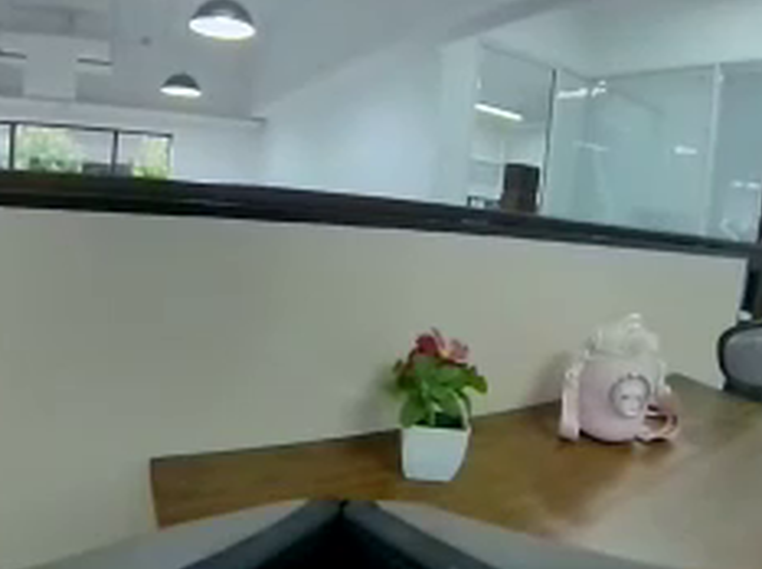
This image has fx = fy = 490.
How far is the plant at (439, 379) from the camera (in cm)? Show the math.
Real size ≈ 9.7 cm
Edges: (390, 379), (482, 379)
Apparent size = 482 - 390 = 92 px
Depth = focal length × real size / apparent size = 490 × 9.7 / 92 = 51.7 cm
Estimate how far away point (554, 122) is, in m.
3.971
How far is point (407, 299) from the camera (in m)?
0.581
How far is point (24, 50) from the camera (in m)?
4.687
